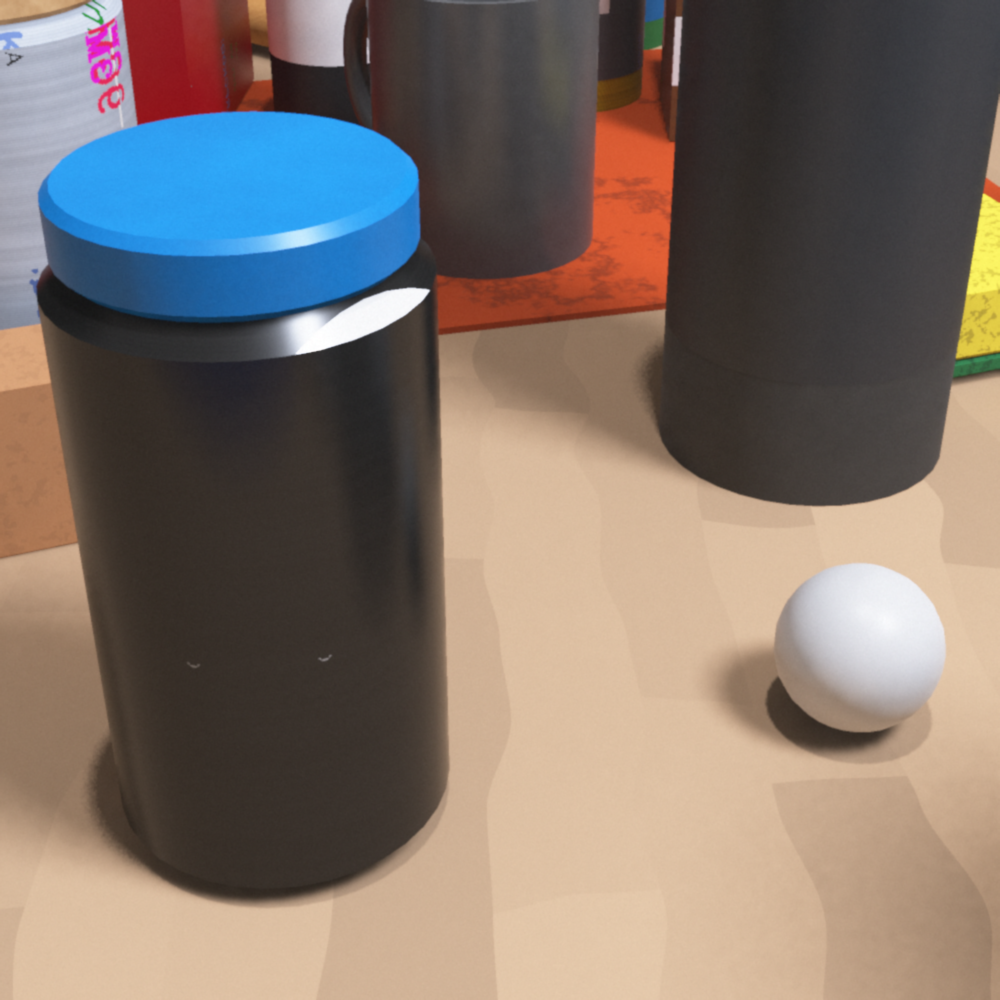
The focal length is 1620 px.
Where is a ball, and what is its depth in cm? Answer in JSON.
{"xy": [859, 647], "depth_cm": 36.5}
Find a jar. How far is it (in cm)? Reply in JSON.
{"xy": [255, 484], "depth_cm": 28.6}
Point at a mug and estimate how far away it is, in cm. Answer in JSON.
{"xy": [486, 122], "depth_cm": 57.3}
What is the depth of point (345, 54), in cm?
65.2
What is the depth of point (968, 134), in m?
0.427
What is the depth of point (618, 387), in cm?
53.8
